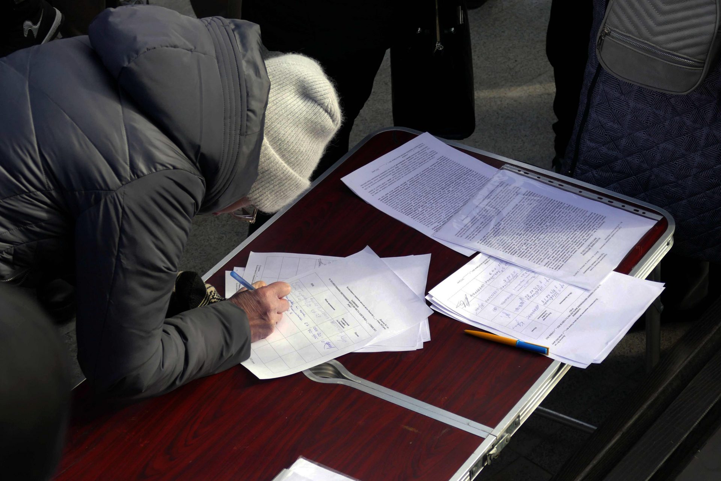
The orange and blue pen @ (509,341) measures 0.01 meters across.
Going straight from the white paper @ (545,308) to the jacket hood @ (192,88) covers 0.64 meters.
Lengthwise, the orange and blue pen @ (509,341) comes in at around 0.13 meters.
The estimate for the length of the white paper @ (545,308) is 0.33 meters.
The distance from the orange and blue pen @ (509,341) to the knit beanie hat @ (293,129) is 0.46 meters.
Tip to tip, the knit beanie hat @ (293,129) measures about 0.24 meters.
